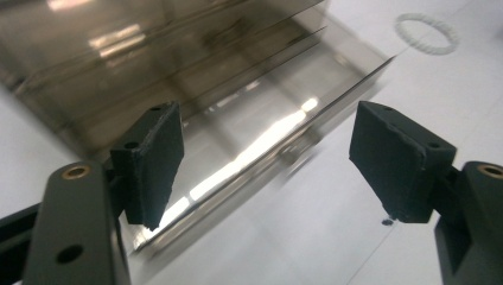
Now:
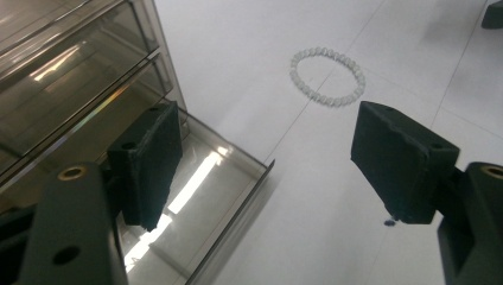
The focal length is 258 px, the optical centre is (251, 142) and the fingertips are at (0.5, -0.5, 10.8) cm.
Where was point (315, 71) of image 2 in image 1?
[415, 29]
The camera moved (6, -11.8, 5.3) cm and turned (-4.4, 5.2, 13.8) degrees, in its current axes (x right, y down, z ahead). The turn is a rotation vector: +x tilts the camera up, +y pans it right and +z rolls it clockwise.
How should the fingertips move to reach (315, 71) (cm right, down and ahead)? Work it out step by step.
In image 1: (415, 29)
Lens distortion: small
Without the rotation = (415, 29) rotated by (4.4, -5.2, -13.8) degrees = (357, -23)
Shift in y = -23 - 71 = -94 px
Pixels from centre = -23 - 142 = -165 px
Depth = (focal length * move down - pixels from centre * move ahead) / shift = (258 * (-11.8) - (-165) * 5.3) / (-94) = (-3044.4 - (-874.5)) / (-94) = -2169.9 / (-94) = 23.1 cm
Right of the camera = (x - centre x) * depth / focal length = (315 - 251) * 23.1 / 258 = 5.7 cm
Down from the camera = (y - centre y) * depth / focal length = (71 - 142) * 23.1 / 258 = -6.4 cm
From the fingertips = (right, down, depth) - fingertips = (5.7, -6.4, 23.1) - (0.5, -0.5, 10.8) = (5.2, -5.9, 12.3) cm
Would the fingertips close on that exact spot? no
